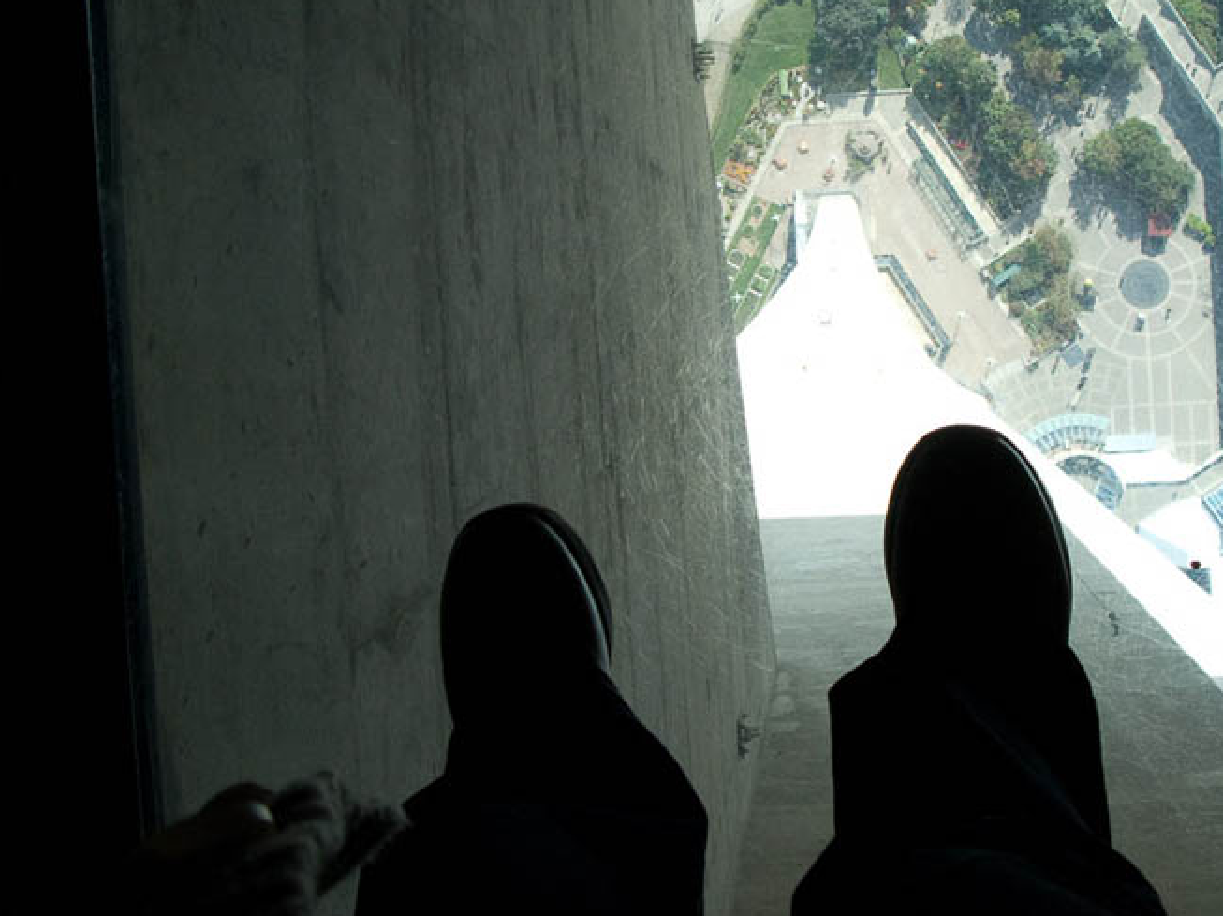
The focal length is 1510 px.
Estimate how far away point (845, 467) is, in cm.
115.5
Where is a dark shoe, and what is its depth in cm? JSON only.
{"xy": [976, 549], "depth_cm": 89.7}
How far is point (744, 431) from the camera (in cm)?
118.1
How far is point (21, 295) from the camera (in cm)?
46.6
